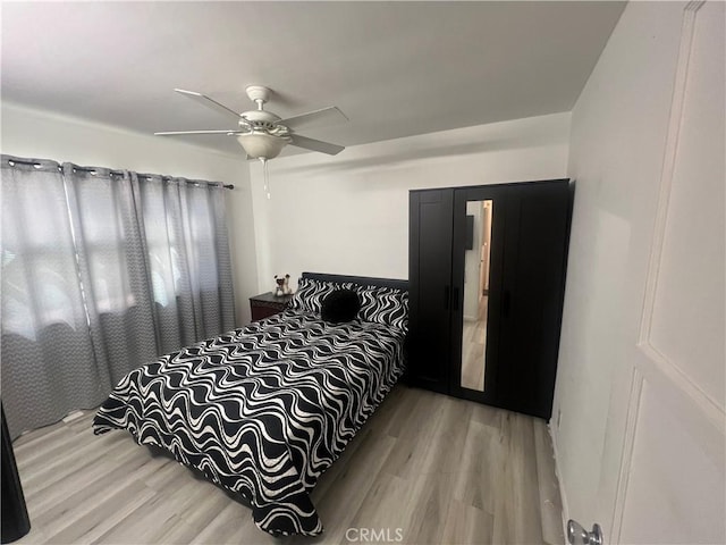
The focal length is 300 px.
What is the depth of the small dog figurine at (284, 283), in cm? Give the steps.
Opposite edges: (285, 274), (285, 296)
True span ~ 29.0 cm
Apparent span = 296 - 274 = 22 px
Depth = focal length * true span / apparent span = 300 * 29.0 / 22 = 395.5 cm
